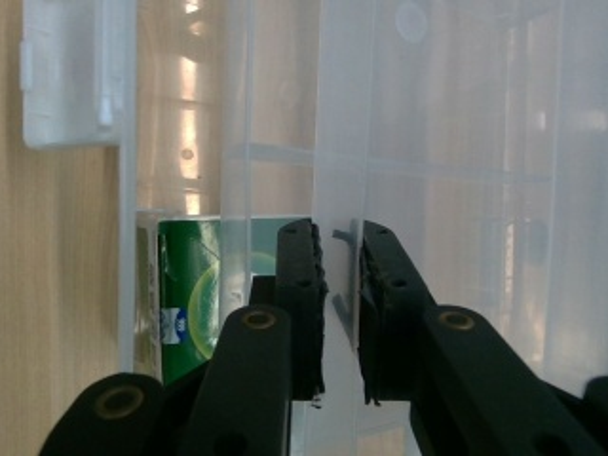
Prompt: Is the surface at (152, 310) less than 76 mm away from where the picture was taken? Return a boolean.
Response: False

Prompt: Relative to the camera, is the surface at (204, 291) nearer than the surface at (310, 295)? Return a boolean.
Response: False

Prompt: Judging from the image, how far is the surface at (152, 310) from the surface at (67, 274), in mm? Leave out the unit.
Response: 78

